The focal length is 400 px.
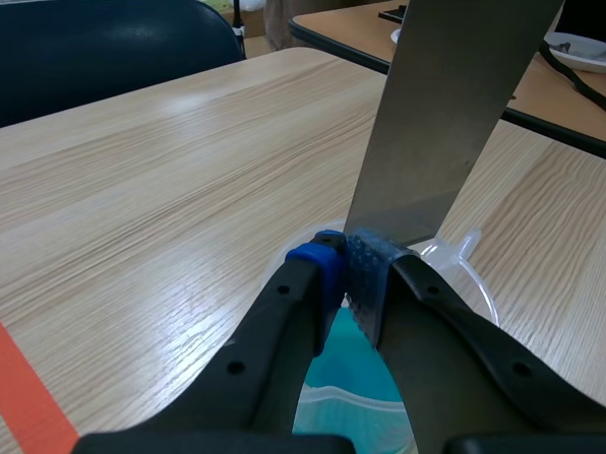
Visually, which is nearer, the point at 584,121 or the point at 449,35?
the point at 449,35

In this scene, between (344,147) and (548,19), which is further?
(344,147)

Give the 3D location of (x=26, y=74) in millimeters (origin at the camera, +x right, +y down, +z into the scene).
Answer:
(-287, -159, 422)

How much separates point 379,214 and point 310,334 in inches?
1.61

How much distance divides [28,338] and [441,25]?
0.835ft

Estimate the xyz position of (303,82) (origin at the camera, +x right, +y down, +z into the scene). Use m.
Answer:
(0.001, -0.188, 0.521)

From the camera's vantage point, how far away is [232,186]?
344mm

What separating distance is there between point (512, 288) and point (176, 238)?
0.802 ft

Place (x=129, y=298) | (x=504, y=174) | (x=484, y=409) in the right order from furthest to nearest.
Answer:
1. (x=504, y=174)
2. (x=129, y=298)
3. (x=484, y=409)

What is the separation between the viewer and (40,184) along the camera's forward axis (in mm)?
327

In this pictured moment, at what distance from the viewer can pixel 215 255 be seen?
0.927 feet

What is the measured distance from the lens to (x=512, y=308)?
26.5 cm

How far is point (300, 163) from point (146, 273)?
17.6 centimetres

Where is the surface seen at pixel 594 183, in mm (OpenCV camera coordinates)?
(295, -44, 393)

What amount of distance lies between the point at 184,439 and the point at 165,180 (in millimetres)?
321

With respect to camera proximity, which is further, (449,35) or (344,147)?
(344,147)

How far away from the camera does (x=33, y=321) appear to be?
23.4 cm

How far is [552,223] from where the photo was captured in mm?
337

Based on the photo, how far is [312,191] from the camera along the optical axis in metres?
0.346

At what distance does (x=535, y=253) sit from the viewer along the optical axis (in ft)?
1.009

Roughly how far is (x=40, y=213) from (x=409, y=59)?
309mm

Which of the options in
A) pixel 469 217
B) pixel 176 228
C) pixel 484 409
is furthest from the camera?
pixel 469 217

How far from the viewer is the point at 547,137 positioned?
461 mm
